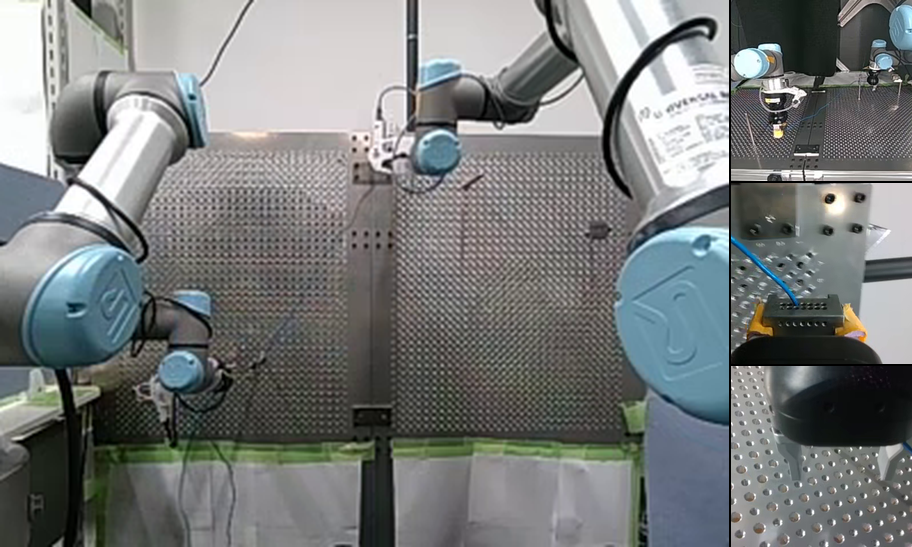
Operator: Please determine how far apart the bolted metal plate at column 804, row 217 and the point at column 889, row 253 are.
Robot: 12.8 cm
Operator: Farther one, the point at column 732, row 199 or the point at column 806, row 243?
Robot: the point at column 806, row 243
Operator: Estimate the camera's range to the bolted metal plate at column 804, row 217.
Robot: 22.2 cm
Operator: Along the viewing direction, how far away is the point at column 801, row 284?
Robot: 24.6 cm
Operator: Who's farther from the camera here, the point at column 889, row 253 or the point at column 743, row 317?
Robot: the point at column 889, row 253
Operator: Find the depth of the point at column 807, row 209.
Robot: 22.0 cm
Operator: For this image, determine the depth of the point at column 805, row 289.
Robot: 24.9 cm
